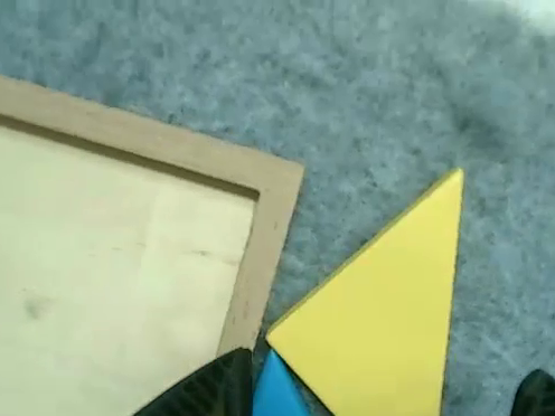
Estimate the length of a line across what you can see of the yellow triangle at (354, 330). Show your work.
True span ≈ 4.5 cm
Endpoints: (277, 322), (447, 340)
Span in pixels = √((447 − 277)² + (340 − 322)²) = 171 px
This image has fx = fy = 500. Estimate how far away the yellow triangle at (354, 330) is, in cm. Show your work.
Depth = focal length × true span / span in pixels = 500 × 4.5 / 171 = 13.2 cm
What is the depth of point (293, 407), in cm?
13.6
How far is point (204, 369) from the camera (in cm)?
11.4
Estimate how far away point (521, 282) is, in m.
0.14
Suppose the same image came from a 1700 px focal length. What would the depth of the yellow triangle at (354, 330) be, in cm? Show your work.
Depth = focal length × true span / span in pixels = 1700 × 4.5 / 171 = 44.7 cm
